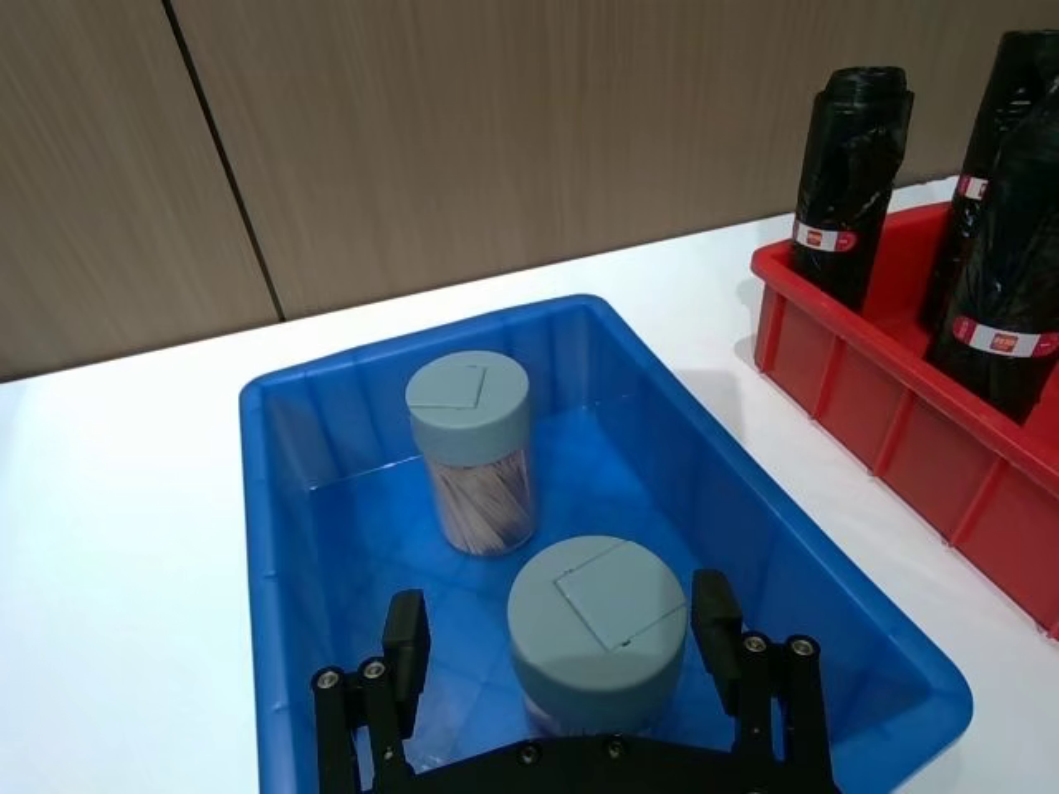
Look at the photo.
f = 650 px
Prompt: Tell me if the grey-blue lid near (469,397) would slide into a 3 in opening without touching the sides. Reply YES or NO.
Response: YES

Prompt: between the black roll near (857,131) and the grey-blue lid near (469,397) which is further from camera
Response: My answer is the black roll.

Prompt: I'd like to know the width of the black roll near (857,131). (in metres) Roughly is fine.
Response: Approximately 0.04 m.

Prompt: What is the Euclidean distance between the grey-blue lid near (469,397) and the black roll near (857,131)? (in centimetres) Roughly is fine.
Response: They're about 21 cm apart.

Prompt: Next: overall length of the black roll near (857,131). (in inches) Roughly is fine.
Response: It's about 4 in long.

